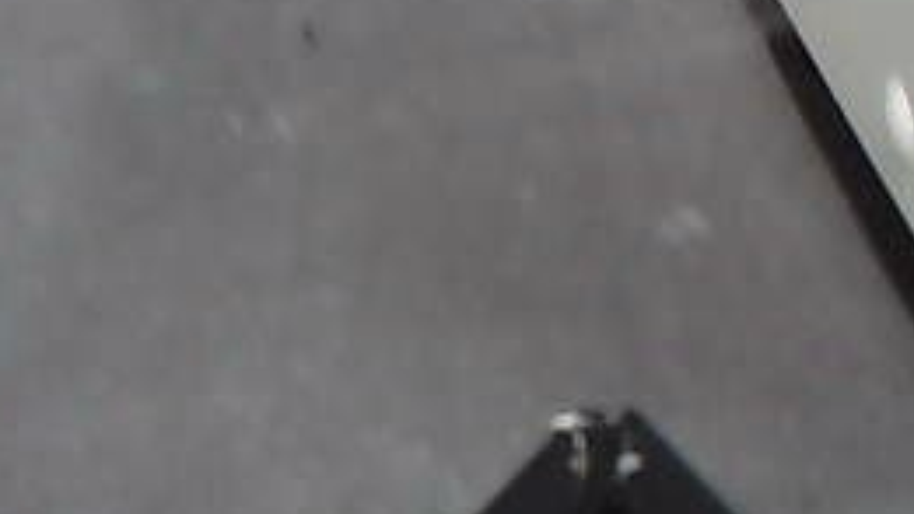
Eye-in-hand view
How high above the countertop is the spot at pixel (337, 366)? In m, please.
About 0.000 m.
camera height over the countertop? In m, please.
About 0.216 m.
